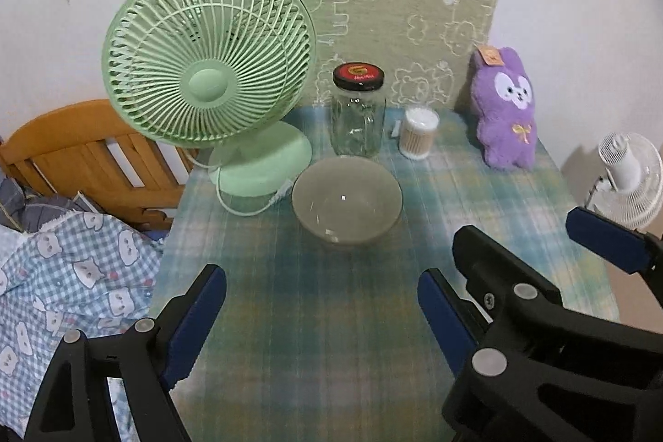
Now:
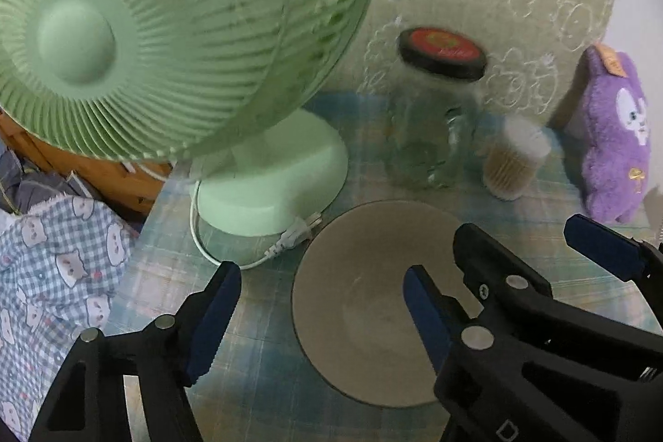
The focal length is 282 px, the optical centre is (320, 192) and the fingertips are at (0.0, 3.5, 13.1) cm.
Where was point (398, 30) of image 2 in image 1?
[335, 64]
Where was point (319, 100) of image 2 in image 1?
[289, 114]
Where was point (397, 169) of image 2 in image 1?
[341, 148]
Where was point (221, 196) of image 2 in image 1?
[235, 175]
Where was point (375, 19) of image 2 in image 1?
[321, 58]
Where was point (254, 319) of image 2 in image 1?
[267, 238]
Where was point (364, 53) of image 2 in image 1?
[315, 80]
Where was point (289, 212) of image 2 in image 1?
[279, 179]
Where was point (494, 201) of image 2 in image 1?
[409, 161]
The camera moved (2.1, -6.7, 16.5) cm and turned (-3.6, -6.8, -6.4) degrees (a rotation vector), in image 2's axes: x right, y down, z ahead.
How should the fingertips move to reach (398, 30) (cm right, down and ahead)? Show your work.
Same point in image 1: (335, 64)
Lens distortion: too large to triangulate
Depth by eye ≈ 26.5 cm
Right of the camera ≈ 8.6 cm
Down from the camera ≈ -17.7 cm
From the fingertips = (right, down, depth) - fingertips = (8.6, -17.7, 26.5) - (0.0, 3.5, 13.1) = (8.6, -21.2, 13.4) cm
Is that point where the fingertips would close? no
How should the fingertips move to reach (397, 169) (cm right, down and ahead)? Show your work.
Same point in image 1: (341, 148)
Lens distortion: small
Corrected for the turn = (341, 148) rotated by (3.6, 6.8, 6.4) degrees = (381, 133)
Shift in y = 133 - 169 = -36 px
Pixels from centre = 133 - 192 = -59 px
Depth = (focal length × move down - pixels from centre × move ahead) / shift = (282 × (-6.7) - (-59) × 16.5) / (-36) = (-1889.4 - (-973.5)) / (-36) = -915.9 / (-36) = 25.4 cm
Right of the camera ≈ 7.1 cm
Down from the camera ≈ -2.1 cm
From the fingertips = (right, down, depth) - fingertips = (7.1, -2.1, 25.4) - (0.0, 3.5, 13.1) = (7.1, -5.6, 12.3) cm
Is that point where the fingertips would close? no
